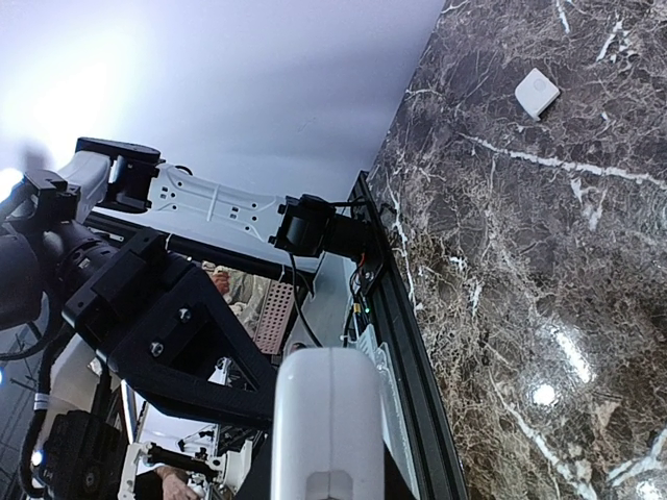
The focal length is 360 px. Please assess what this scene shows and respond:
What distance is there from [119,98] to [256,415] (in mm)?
707

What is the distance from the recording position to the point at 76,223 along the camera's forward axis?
0.214 meters

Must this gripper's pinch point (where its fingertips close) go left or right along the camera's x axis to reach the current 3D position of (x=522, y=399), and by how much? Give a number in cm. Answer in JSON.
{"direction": "right", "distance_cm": 13.2}

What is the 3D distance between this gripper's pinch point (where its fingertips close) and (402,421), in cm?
27.4

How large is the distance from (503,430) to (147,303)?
234mm

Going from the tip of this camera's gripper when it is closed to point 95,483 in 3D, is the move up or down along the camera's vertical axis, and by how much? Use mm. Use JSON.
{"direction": "down", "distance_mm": 63}

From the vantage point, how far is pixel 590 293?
0.171 metres

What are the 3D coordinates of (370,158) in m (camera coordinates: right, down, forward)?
(0.094, -0.184, 0.696)

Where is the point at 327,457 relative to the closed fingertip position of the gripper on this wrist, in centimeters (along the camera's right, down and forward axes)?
(0.0, -2.3, -4.9)

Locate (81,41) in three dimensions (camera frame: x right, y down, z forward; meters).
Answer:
(-0.485, -0.421, 0.517)

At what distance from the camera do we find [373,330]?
45.8cm

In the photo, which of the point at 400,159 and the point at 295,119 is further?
the point at 295,119

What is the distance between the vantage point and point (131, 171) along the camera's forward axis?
437mm

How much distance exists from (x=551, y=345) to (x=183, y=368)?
0.716 feet

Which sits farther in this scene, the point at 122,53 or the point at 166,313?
the point at 122,53

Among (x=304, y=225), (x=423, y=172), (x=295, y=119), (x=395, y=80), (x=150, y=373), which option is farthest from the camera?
(x=295, y=119)

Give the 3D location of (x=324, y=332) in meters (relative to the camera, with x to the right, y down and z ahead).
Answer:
(0.002, 0.154, 0.659)

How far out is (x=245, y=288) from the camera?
1.152 m

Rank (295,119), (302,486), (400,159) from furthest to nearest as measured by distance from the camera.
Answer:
(295,119), (400,159), (302,486)

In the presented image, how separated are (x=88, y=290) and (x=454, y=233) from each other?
0.313m

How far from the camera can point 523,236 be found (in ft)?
0.795

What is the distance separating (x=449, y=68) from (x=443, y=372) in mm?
393

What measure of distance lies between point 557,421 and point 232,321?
194 millimetres

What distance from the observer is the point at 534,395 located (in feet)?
0.623

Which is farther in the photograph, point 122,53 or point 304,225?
point 122,53

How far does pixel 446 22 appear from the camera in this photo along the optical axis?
0.473 metres

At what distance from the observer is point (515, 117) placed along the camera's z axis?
27.8 centimetres
